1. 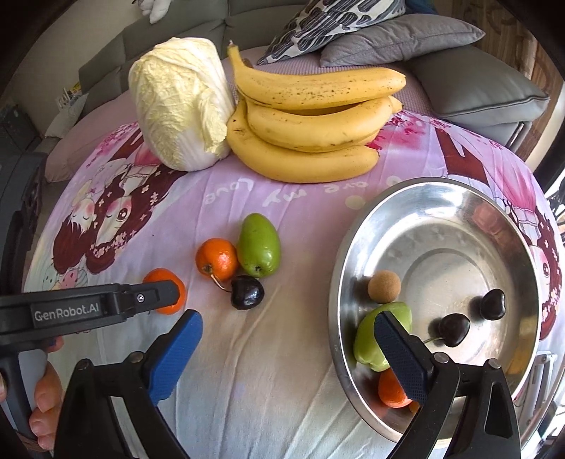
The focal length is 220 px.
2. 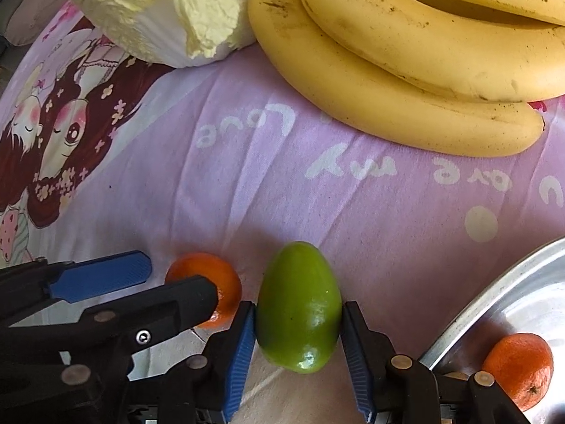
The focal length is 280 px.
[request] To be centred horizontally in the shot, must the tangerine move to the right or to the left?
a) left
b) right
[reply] a
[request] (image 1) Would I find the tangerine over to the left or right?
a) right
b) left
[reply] a
